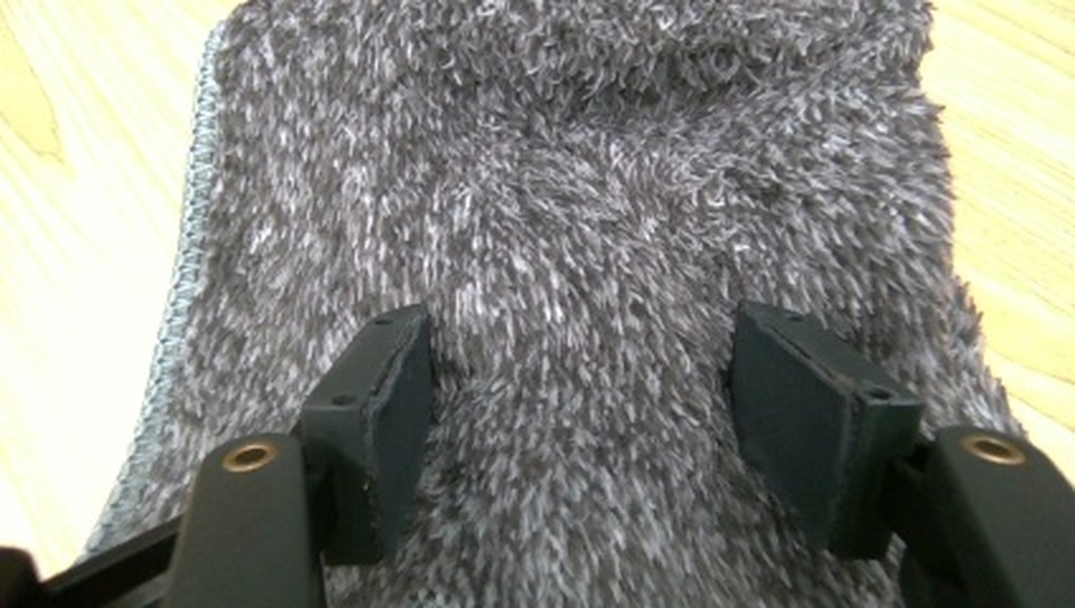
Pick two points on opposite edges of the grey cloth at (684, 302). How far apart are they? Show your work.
Actual span ≈ 14.2 cm
Opposite edges: (173, 302), (967, 302)
Span in the image = 967 − 173 = 794 px
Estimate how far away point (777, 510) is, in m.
0.086
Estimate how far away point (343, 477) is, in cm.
6.6
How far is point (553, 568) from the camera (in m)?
0.082
